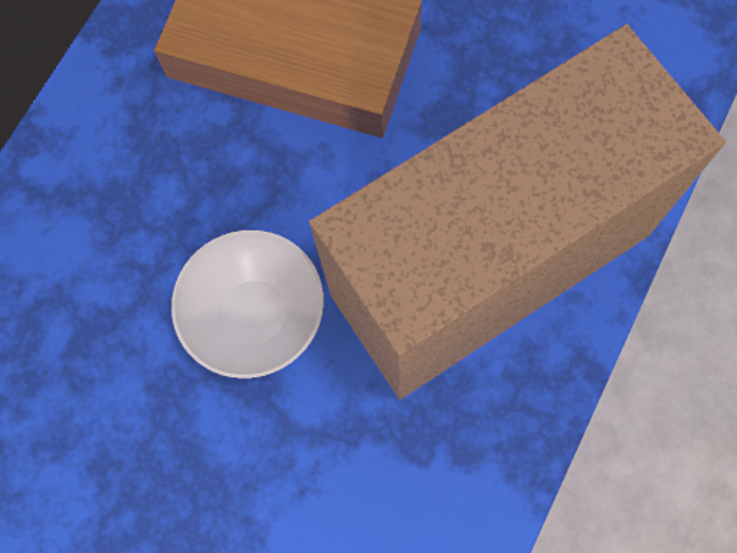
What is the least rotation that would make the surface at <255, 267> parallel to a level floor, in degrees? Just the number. 37
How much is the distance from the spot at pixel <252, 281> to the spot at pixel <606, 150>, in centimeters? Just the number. 33
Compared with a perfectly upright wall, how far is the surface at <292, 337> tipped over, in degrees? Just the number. 49
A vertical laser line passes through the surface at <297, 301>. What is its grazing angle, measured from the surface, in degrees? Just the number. 52
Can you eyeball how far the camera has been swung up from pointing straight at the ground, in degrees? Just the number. 16
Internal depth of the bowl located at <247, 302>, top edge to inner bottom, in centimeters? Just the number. 3
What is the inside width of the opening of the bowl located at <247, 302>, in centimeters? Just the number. 12
